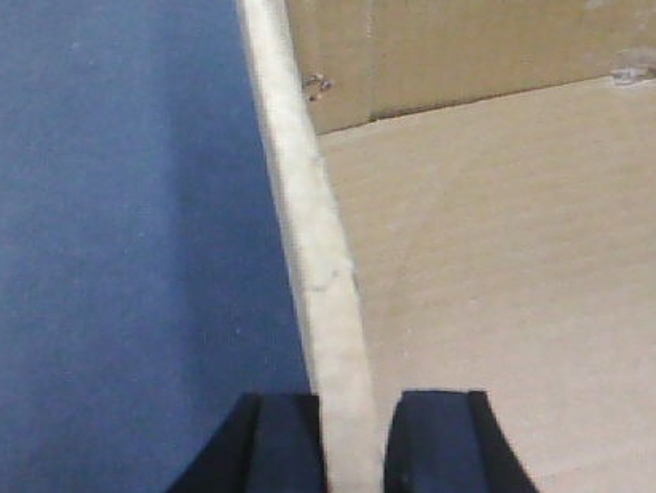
The vector from the carton located at (605, 318) to point (294, 157) has a length of 8.3 inches.
The vector from point (136, 56) to point (446, 254) has a length of 12.5 inches.
The vector from point (605, 386) to point (612, 260) has a length of 2.0 inches.
The vector from point (162, 246) to point (2, 482) has a length of 5.7 inches.
Between point (162, 246) and the carton located at (605, 318), the more distant from the lens is point (162, 246).
In terms of distance to the camera, between point (2, 482) and point (605, 386) the larger belongs to point (2, 482).
The nearer to the camera, of point (294, 157) and point (136, 56), is point (294, 157).
The camera is separated from point (612, 260) by 11.9 inches.
